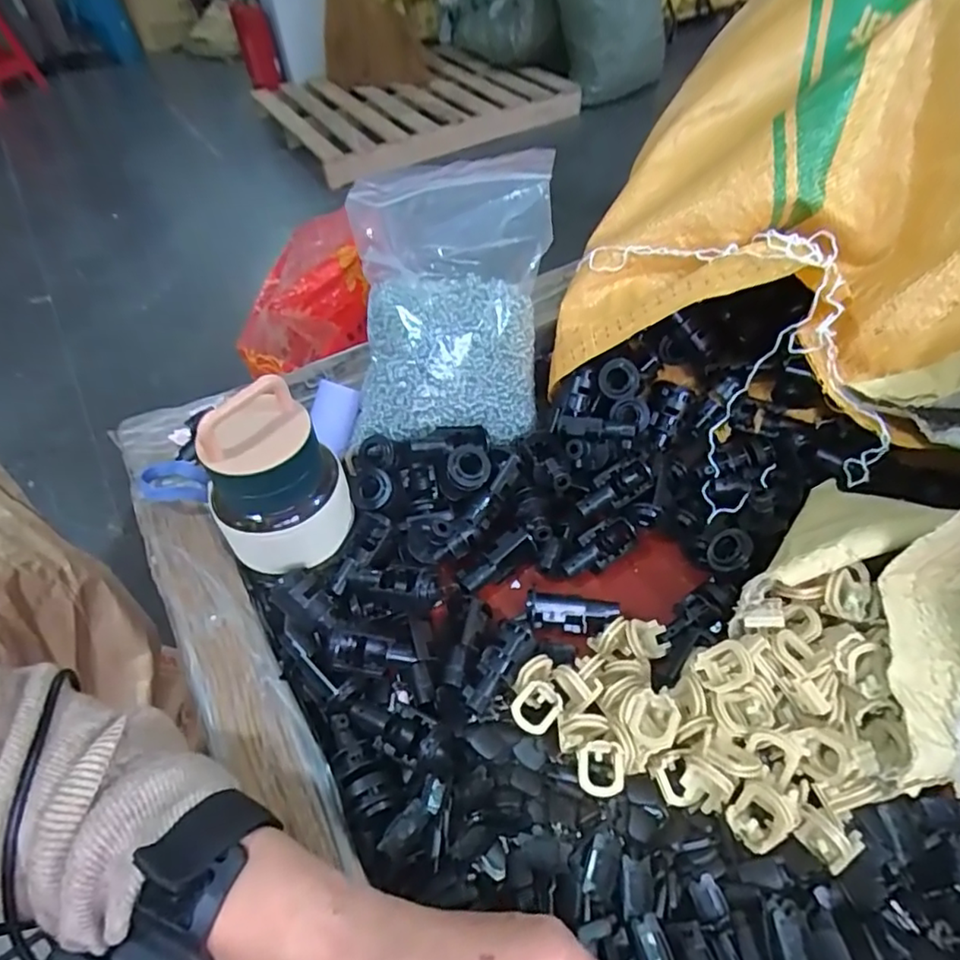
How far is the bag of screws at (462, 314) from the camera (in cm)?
41.7
